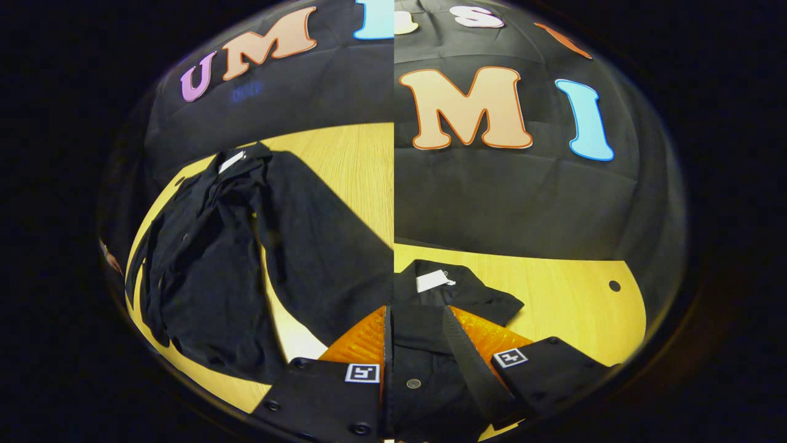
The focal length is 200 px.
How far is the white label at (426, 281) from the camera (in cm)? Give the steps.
True size ≈ 7.5 cm
Opposite edges: (416, 284), (446, 277)
Apparent size = √((446 - 416)² + (284 - 277)²) = 31 px
Depth = focal length · true size / apparent size = 200 · 7.5 / 31 = 48.4 cm
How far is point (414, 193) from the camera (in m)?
0.594
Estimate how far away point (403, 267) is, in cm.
55.0
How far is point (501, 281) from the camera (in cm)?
41.6
